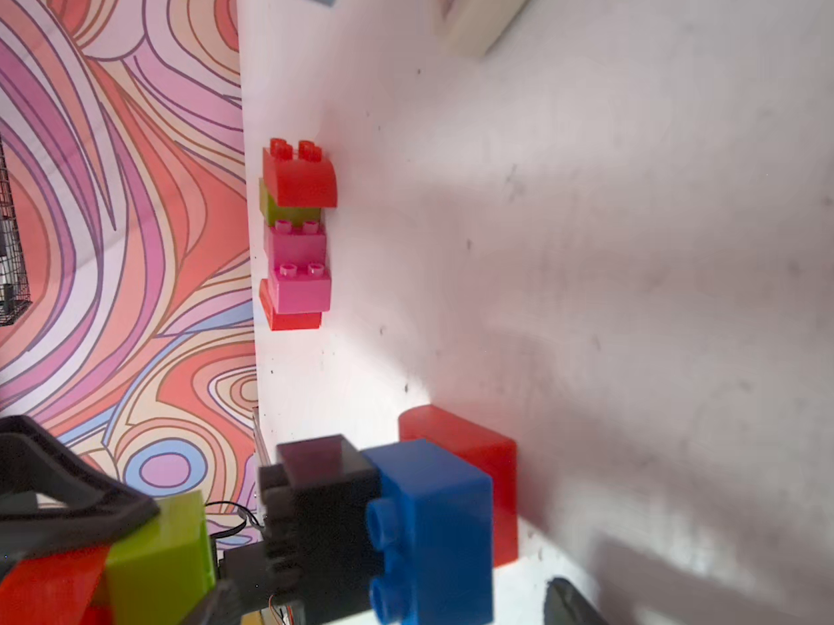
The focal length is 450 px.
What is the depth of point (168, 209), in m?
0.641
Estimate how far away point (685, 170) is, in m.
0.071
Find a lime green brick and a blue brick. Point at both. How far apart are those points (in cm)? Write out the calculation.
Lime green brick: pixel (159, 570), depth ≈ 10.1 cm
Blue brick: pixel (431, 512), depth ≈ 9.2 cm
Gap across the image ≈ 6.2 cm
Depth gap = 10.1 - 9.2 = 0.9 cm
Total distance = √(gap across the image² + depth gap²) = √(6.2² + 0.9²) = 6.3 cm
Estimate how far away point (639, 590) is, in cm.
8.9
